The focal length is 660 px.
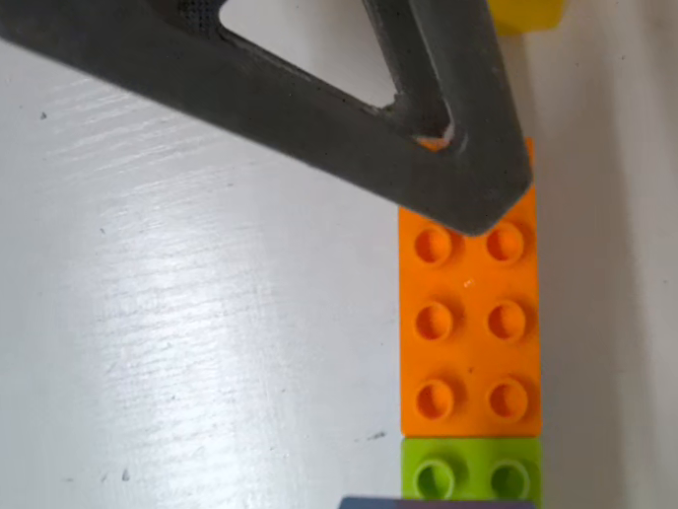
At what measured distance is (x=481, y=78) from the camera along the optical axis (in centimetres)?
10.5

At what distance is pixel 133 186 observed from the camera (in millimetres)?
225

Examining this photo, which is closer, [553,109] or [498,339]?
[498,339]

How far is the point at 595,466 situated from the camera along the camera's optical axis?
0.194m

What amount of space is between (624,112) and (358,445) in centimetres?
12.7

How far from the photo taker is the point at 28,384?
0.228 m

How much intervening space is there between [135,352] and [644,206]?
0.167 m

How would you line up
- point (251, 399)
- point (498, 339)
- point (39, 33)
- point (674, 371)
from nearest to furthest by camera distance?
1. point (39, 33)
2. point (498, 339)
3. point (674, 371)
4. point (251, 399)

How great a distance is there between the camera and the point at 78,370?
0.738 ft

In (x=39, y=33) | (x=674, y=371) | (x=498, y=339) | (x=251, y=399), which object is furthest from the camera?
(x=251, y=399)

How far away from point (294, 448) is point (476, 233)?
0.118m

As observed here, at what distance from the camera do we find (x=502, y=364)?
0.464ft

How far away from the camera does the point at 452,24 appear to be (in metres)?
0.101

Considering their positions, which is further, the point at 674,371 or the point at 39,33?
the point at 674,371

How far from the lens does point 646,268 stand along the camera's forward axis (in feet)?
0.638

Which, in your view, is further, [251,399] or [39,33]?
[251,399]

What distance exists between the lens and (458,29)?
3.98 inches

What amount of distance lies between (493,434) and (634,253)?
0.088 metres

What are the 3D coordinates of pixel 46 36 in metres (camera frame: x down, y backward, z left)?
(-0.024, -0.084, 0.034)

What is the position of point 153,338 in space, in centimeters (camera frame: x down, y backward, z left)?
(2.5, -22.1, 5.8)

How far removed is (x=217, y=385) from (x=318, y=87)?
0.135 metres

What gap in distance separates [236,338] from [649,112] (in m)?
0.146

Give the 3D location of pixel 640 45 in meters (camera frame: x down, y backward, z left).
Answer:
(-0.061, -0.199, -0.095)
